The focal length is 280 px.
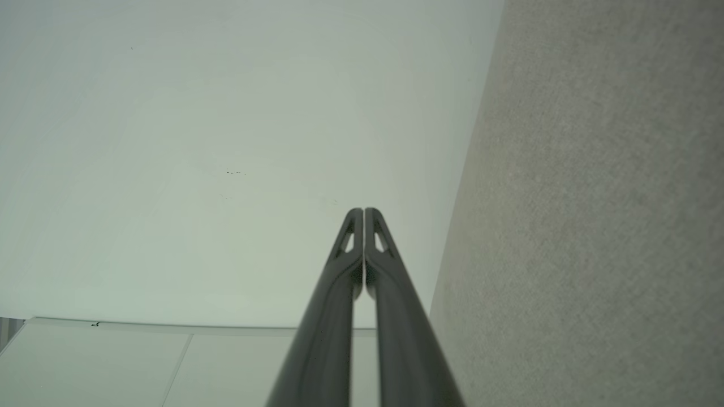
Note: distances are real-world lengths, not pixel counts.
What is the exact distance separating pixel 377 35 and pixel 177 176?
1.772 feet

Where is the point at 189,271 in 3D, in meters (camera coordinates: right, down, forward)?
(-0.490, 0.207, 0.783)

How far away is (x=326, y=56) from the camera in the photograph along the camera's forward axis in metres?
0.531

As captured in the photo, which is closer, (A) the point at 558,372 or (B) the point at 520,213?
(A) the point at 558,372

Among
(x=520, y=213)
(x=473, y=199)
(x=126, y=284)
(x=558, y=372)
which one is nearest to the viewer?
(x=558, y=372)

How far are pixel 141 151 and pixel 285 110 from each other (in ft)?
1.145

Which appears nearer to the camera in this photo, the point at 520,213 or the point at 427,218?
the point at 520,213

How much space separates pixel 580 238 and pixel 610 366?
0.245 feet

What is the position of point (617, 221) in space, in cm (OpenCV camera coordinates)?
(14.2, 1.3, 14.8)

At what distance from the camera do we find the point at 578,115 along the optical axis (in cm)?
17.4

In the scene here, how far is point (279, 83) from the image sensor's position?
0.561 metres

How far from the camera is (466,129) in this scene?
1.958ft

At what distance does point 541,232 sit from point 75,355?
3.890 feet

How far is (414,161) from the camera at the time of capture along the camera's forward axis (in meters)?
0.626

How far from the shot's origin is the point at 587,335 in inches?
6.56

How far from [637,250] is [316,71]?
549 millimetres

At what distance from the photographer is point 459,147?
623 mm

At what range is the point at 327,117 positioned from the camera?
596mm

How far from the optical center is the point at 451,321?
439mm

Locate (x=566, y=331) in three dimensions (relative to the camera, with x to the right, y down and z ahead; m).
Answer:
(0.142, 0.091, 0.184)

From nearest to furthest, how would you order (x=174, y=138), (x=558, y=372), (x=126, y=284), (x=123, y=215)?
(x=558, y=372) → (x=174, y=138) → (x=123, y=215) → (x=126, y=284)

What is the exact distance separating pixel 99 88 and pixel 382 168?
63.0 centimetres

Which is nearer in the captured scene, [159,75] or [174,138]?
[159,75]
